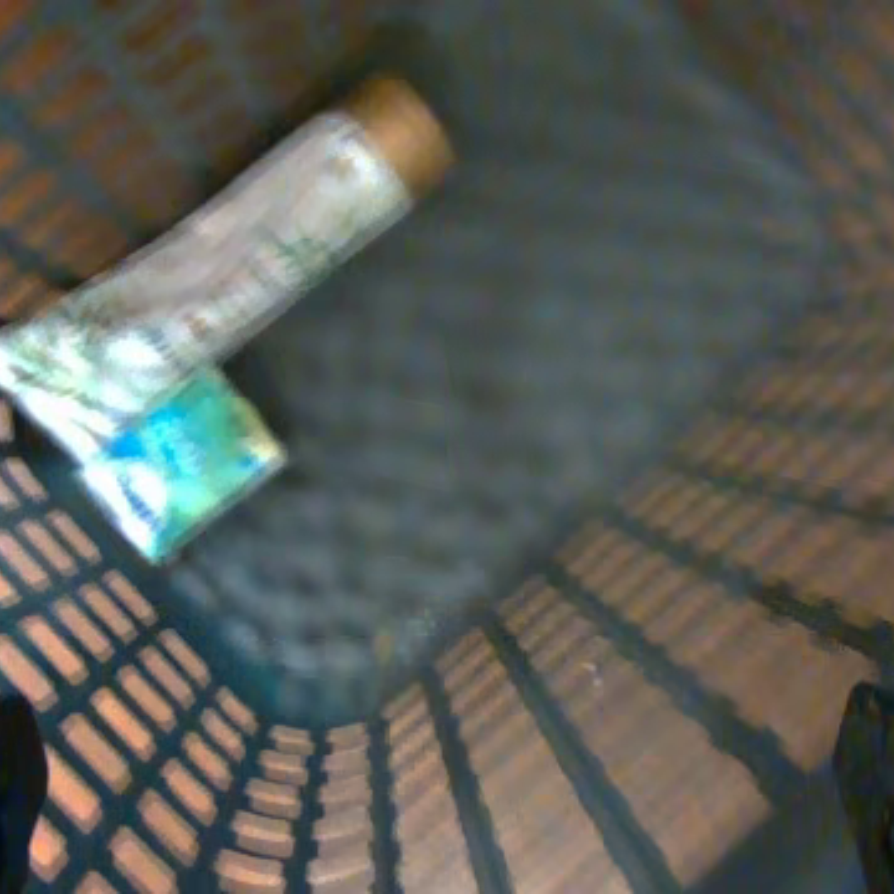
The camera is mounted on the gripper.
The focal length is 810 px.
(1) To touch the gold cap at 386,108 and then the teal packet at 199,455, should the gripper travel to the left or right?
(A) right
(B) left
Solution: B
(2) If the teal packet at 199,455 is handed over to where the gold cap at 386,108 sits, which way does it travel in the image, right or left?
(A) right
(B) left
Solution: A
